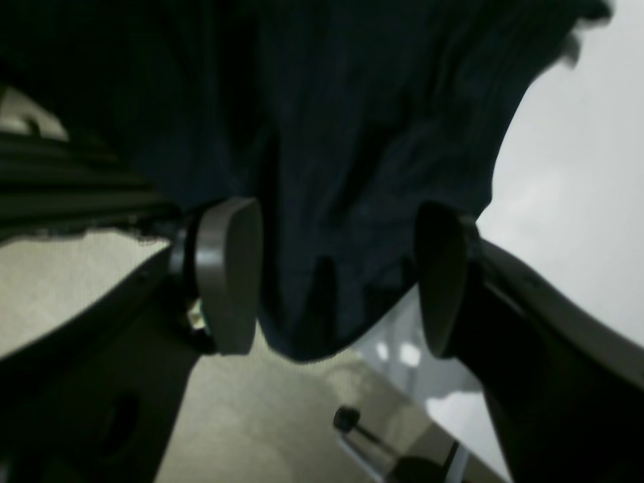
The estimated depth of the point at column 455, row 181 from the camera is 27.5 cm.
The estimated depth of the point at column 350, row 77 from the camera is 26.4 cm.
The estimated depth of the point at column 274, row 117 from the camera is 27.5 cm.
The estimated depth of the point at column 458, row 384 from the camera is 30.2 cm.
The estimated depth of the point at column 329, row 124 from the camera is 27.1 cm.
